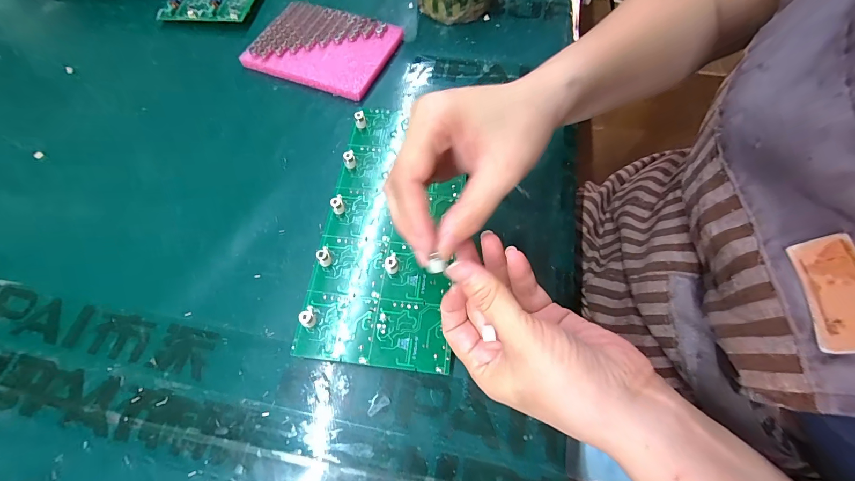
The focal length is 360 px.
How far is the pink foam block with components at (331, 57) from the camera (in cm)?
38.3
